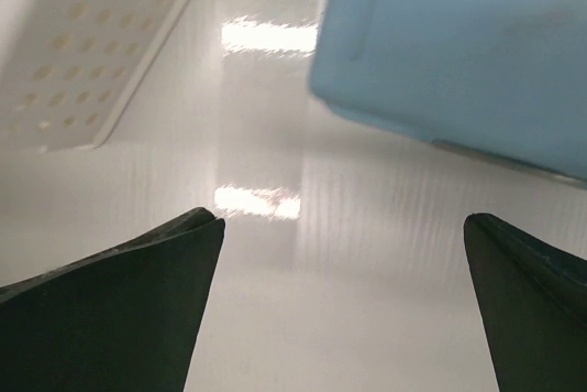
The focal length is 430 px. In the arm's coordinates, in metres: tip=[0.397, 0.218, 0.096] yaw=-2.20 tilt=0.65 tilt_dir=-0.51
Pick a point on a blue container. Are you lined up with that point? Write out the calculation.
Blue container: pixel (516, 25)
Spot straight below the gripper: (357, 163)
Error right in the picture ≈ 0.055 m
Error up in the picture ≈ 0.064 m
Picture right, in the arm's axes = (cos(yaw), sin(yaw)) = (cos(-2.20), sin(-2.20)) = (-0.589, -0.808)
Picture up, in the arm's axes = (-sin(yaw), cos(yaw)) = (0.808, -0.589)
Move = error right × picture right + error up × picture up = 0.055 × (-0.589, -0.808) + 0.064 × (0.808, -0.589) = (0.019, -0.082) m
Goal = tip + move = (0.397, 0.218) + (0.019, -0.082) = (0.416, 0.136) m
Length of the move = √(0.019² + (-0.082)²) = 0.084 m
Lined up (within 0.02 m)? 0.084 ≥ 0.02, so no
